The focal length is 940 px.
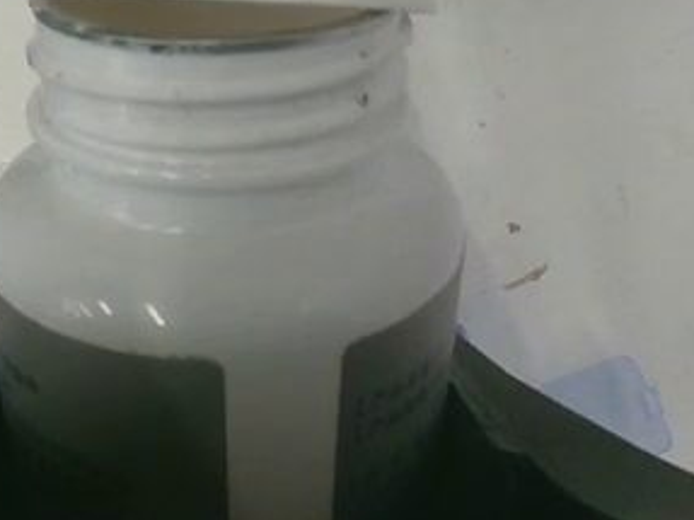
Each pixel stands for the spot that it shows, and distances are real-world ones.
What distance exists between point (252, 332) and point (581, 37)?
265 mm

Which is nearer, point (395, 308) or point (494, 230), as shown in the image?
point (395, 308)

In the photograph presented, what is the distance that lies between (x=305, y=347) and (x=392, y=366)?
0.036ft

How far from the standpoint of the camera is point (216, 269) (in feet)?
0.257

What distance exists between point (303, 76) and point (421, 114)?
0.788 feet

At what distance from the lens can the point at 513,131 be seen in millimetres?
313

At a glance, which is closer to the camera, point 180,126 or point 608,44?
point 180,126

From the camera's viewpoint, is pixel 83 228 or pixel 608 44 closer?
pixel 83 228

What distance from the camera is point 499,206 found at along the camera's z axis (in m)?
0.310

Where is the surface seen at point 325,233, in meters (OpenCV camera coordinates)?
(-0.002, -0.002, 0.081)

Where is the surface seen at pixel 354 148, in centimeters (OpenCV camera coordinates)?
(0.0, -1.0, 8.1)

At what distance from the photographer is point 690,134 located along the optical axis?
0.316 meters

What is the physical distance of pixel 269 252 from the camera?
0.260 feet

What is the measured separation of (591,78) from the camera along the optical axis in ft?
1.037

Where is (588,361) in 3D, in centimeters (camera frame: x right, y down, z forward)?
(7.4, 3.1, 30.5)

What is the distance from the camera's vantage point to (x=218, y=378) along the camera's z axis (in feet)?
0.262

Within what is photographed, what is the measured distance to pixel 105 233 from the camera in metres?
0.079

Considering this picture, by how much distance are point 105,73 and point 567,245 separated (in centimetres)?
25.1

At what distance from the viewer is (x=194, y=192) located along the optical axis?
0.254 ft

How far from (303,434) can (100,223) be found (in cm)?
2.6
